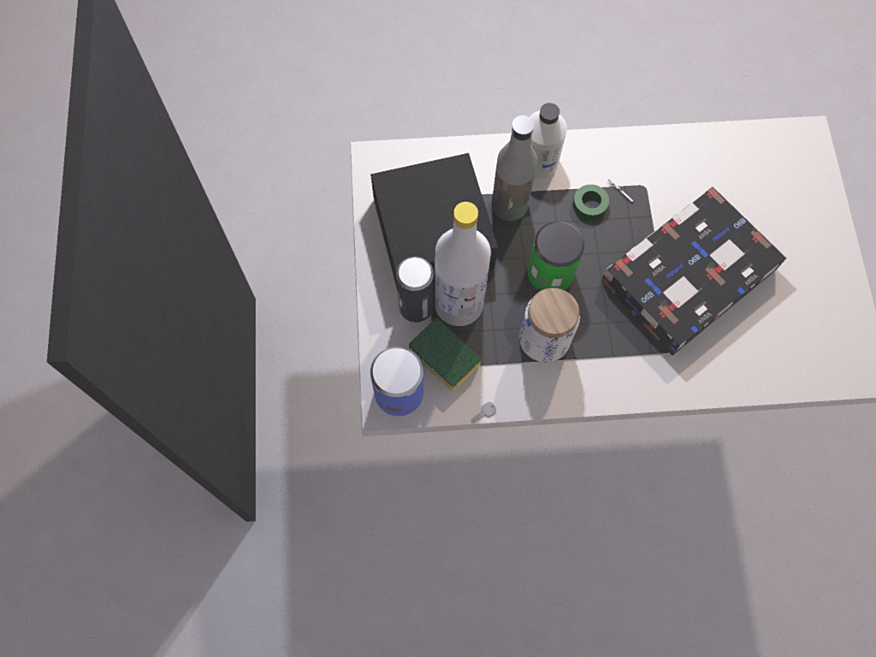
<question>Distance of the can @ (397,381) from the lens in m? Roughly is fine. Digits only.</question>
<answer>1.3</answer>
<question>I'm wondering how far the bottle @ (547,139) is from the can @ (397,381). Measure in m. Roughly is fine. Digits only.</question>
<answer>0.5</answer>
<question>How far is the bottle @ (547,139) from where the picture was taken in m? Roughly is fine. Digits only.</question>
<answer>1.4</answer>
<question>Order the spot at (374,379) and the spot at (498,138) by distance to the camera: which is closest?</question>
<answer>spot at (374,379)</answer>
